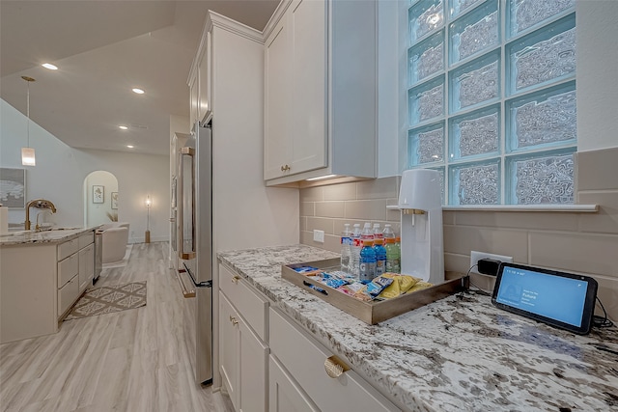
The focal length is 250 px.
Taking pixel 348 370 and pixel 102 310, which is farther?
pixel 102 310

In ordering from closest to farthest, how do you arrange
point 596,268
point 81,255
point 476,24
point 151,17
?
1. point 596,268
2. point 476,24
3. point 151,17
4. point 81,255

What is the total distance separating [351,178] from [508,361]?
996mm

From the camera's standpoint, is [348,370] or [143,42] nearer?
[348,370]

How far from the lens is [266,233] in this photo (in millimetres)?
1750

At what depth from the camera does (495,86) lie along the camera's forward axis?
93cm

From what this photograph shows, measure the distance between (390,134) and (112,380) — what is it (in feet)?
7.90

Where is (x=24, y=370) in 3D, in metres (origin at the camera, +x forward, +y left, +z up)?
(1.80, 2.07, -1.20)

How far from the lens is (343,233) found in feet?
4.45

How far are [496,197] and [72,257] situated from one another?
386cm

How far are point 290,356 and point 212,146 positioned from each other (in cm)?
130

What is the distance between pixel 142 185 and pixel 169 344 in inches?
283

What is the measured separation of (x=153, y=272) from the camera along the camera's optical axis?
14.3ft

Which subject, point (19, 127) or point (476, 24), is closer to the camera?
point (476, 24)

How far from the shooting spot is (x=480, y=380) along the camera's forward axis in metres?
0.42

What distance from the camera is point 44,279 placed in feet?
7.54

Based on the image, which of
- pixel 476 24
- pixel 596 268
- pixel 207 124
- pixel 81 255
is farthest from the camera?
pixel 81 255

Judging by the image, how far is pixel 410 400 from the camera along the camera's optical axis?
39 centimetres

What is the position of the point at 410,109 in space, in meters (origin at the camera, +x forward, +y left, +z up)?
(1.23, -0.51, 0.48)

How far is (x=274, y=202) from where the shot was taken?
1792mm

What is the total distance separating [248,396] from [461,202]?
1251 millimetres

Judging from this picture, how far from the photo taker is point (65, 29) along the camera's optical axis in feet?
6.65

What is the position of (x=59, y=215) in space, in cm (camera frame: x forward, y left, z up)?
(682, 689, -27)
